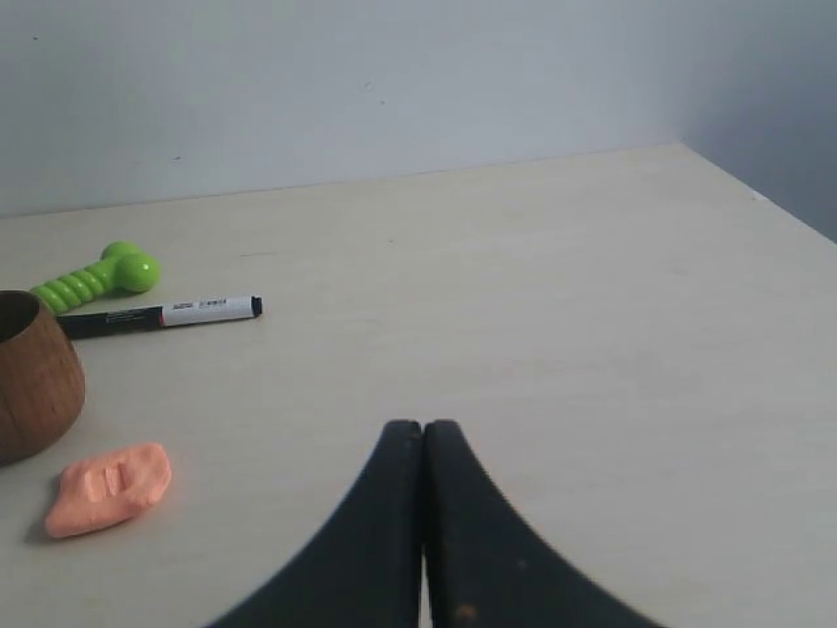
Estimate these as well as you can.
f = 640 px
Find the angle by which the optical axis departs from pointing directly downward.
55 deg
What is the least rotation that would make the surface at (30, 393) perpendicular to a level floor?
2 deg
